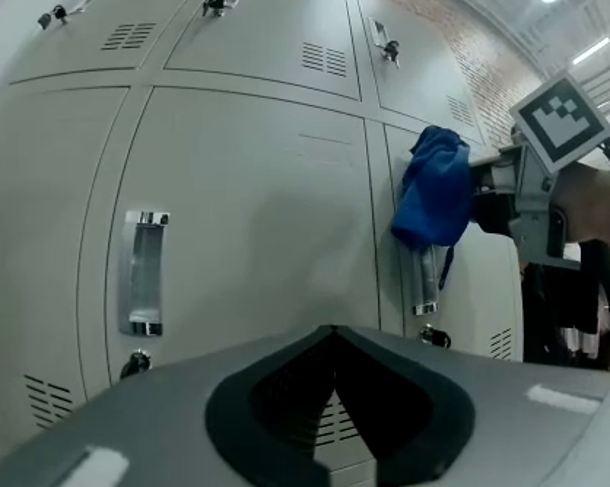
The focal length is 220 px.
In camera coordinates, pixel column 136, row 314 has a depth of 0.17 meters.
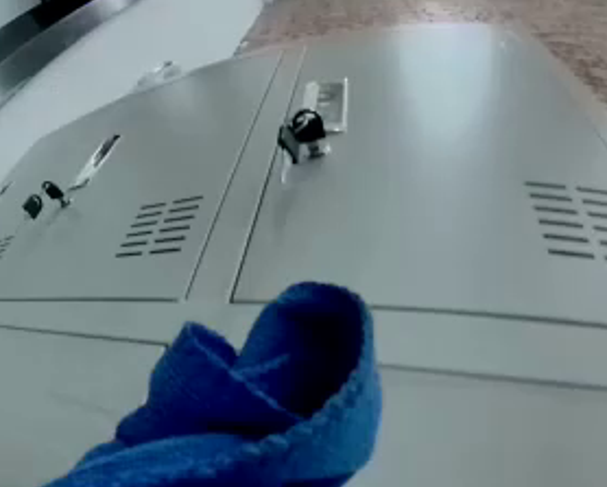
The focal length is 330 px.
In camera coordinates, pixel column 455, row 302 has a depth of 0.16 meters.
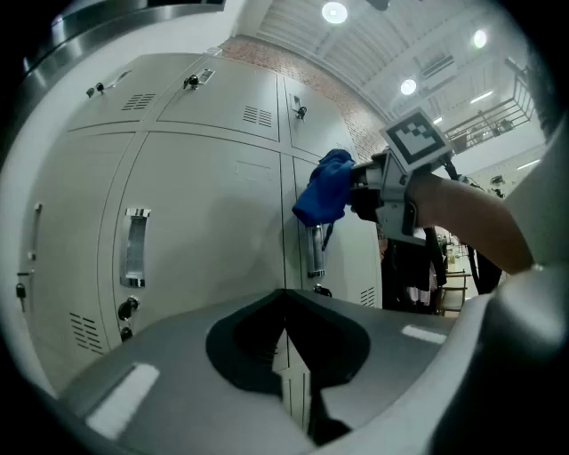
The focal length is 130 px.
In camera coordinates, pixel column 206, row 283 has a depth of 0.16 meters.
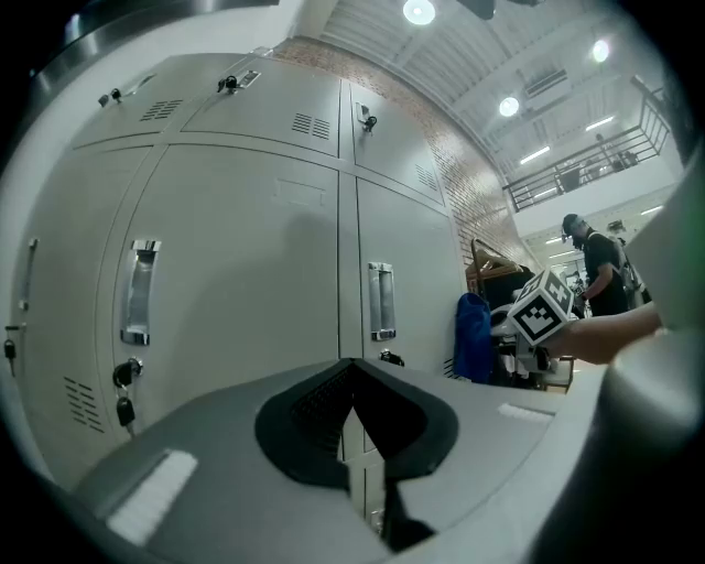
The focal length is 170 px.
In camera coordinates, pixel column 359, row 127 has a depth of 0.29 meters.
